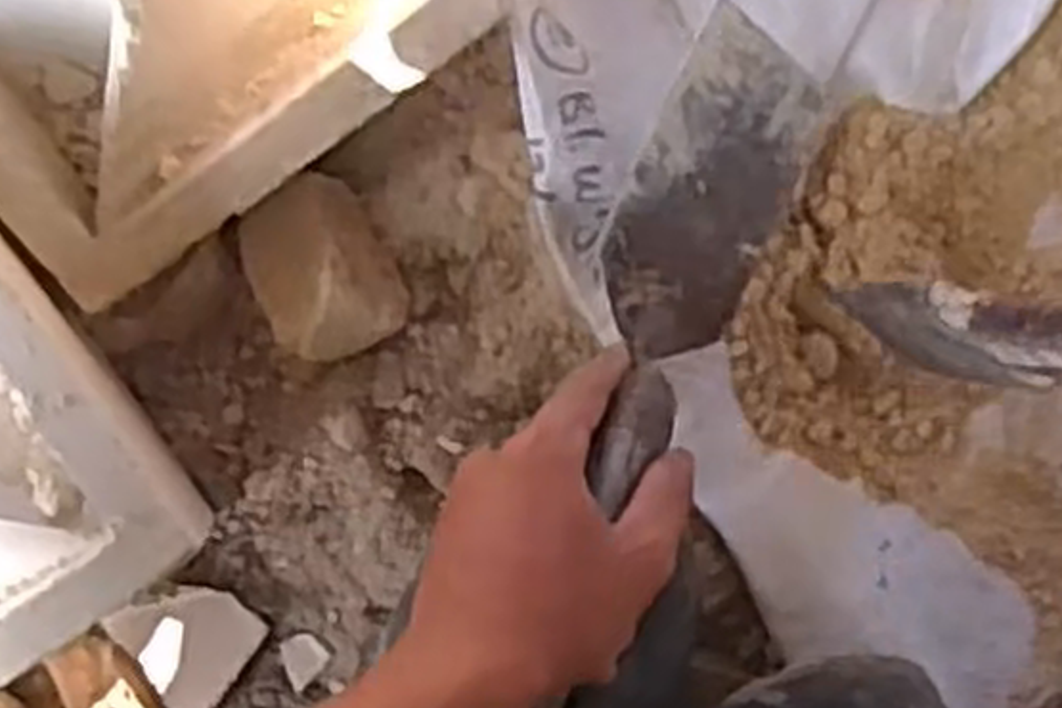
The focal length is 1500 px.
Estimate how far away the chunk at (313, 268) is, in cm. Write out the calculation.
Edge pixels: (280, 189), (364, 353)
True size ≈ 7.3 cm
Apparent size = √((364 − 280)² + (353 − 189)²) = 184 px
Depth = focal length × true size / apparent size = 1500 × 7.3 / 184 = 59.5 cm
